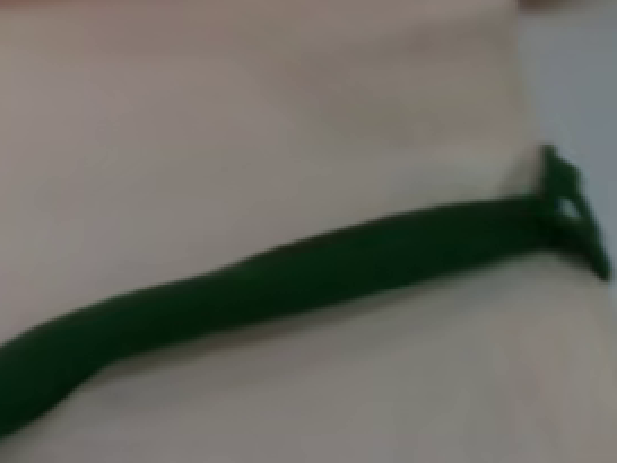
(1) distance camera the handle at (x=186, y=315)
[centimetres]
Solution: It's about 29.4 centimetres away.
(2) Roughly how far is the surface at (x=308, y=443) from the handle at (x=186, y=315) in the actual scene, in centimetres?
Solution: I get 3.7 centimetres.
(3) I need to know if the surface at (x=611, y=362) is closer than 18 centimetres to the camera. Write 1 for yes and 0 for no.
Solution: 0
